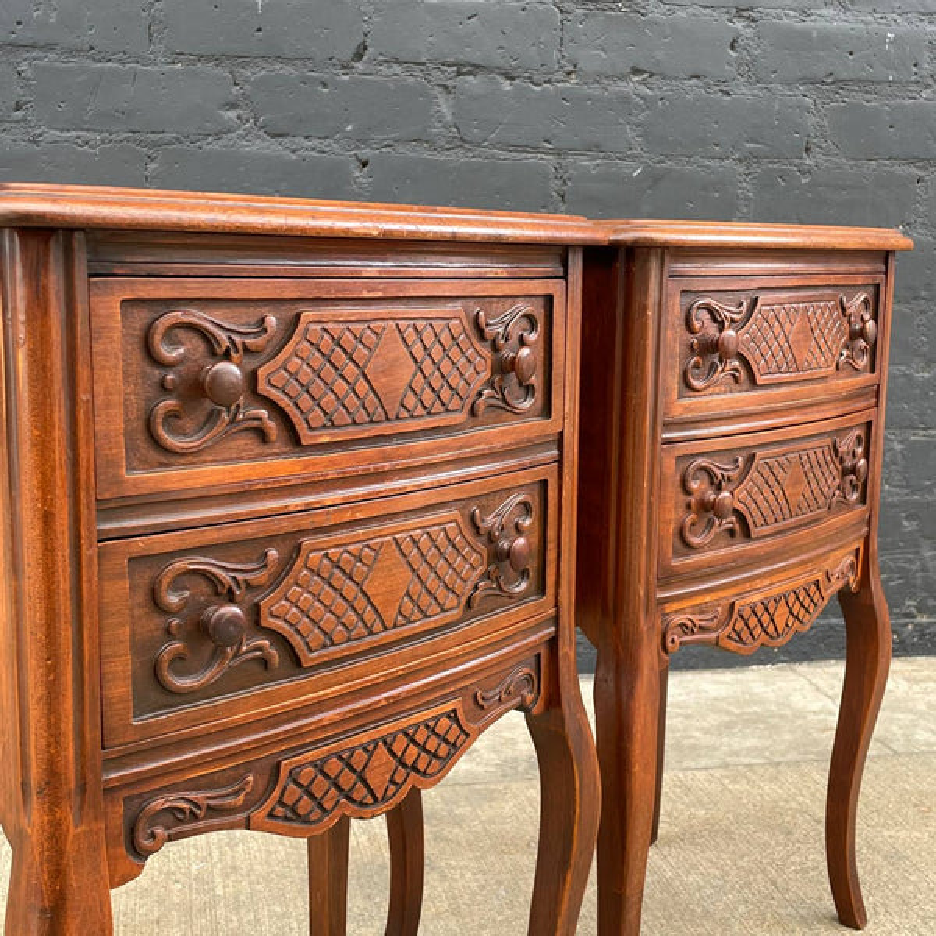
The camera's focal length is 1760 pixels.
| camera-nearest of the upper drawer at column 315, row 376 and the curved wooden leg at column 854, row 738 | The upper drawer. |
| the lower drawer at column 315, row 601 range from camera | 1.16 m. |
| the upper drawer at column 315, row 376 → the curved wooden leg at column 854, row 738 length | 0.85 m. |
